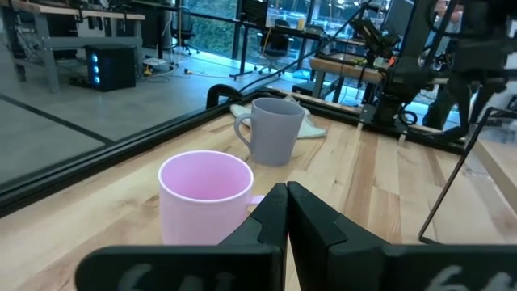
1. Are my fingertips within 12 inches of the pink mug at (205,177)?
1: No
2: Yes
2
2. Are my fingertips within 20 inches of the handle at (246,115)?
1: Yes
2: No
1
